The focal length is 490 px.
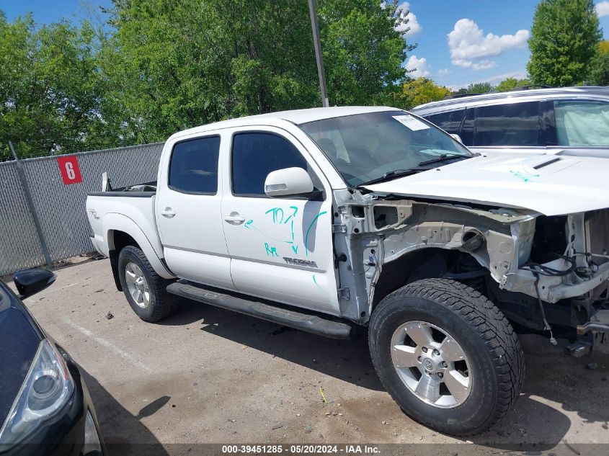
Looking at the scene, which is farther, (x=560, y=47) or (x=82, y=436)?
(x=560, y=47)

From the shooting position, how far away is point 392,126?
417 centimetres

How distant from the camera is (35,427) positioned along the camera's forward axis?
221 cm

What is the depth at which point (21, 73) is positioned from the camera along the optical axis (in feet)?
58.4

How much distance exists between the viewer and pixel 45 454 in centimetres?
217

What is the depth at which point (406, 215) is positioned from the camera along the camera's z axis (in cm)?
304

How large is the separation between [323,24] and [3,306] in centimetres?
1394

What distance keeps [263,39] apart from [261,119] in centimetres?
958

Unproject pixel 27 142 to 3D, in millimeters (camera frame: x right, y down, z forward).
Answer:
(-9979, -3085, 17672)

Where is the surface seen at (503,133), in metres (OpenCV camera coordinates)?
(2.56, -1.21, 6.32)

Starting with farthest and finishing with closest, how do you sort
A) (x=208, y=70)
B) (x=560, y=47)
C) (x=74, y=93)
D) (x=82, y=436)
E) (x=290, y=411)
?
(x=560, y=47), (x=74, y=93), (x=208, y=70), (x=290, y=411), (x=82, y=436)

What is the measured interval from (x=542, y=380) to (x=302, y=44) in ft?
38.9

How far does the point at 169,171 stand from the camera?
4.98 metres

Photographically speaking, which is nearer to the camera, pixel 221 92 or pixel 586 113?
pixel 586 113

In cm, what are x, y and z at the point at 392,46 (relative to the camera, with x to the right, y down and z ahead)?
(337, -696, 1883)

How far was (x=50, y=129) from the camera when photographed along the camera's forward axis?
18328 millimetres

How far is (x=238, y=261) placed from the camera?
165 inches

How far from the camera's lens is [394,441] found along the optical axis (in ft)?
10.1

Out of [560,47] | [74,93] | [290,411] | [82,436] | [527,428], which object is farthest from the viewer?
[560,47]

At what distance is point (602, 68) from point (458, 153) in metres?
52.3

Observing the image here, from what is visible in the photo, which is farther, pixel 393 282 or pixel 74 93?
pixel 74 93

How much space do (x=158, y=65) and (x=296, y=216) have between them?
12.0m

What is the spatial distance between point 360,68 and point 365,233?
1642 cm
